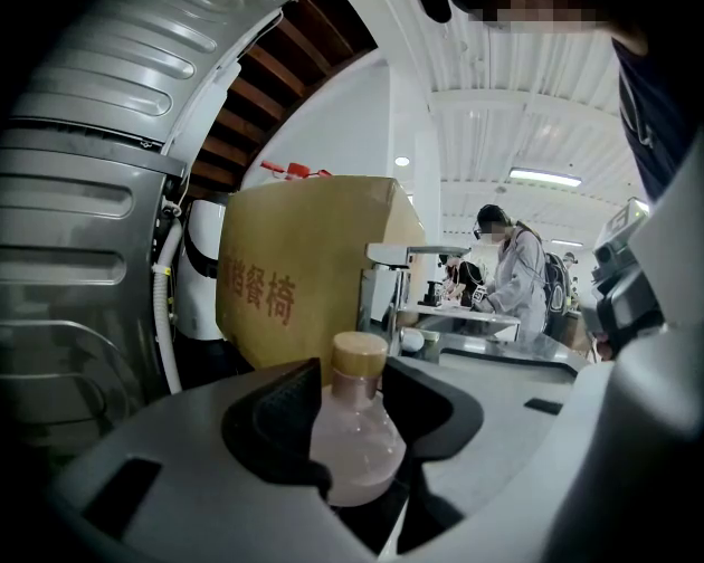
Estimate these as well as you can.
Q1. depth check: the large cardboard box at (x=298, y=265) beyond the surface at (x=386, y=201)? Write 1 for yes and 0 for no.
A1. 1

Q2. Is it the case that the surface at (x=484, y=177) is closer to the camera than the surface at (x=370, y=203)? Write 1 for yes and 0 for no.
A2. 0

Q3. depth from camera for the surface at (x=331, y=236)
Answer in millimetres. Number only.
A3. 252

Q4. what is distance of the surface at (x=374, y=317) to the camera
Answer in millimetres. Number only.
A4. 162

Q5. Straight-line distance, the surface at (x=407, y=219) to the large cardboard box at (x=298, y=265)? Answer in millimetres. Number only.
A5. 211

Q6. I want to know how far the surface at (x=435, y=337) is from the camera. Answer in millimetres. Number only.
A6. 357

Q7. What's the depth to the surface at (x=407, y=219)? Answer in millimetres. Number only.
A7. 293

